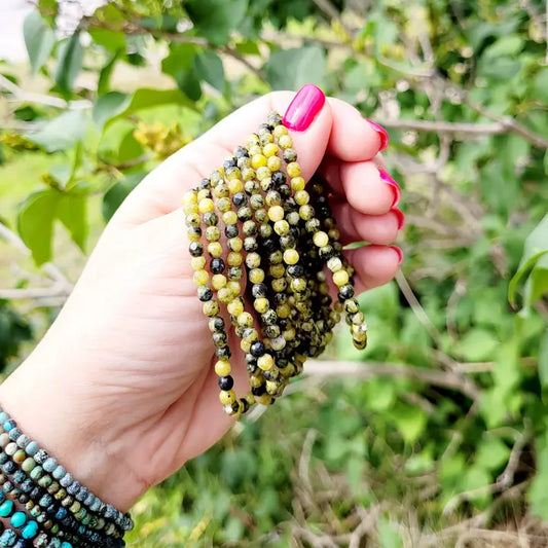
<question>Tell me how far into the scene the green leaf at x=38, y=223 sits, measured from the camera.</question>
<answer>From where the picture was taken, the green leaf at x=38, y=223 is about 16.6 in away.</answer>
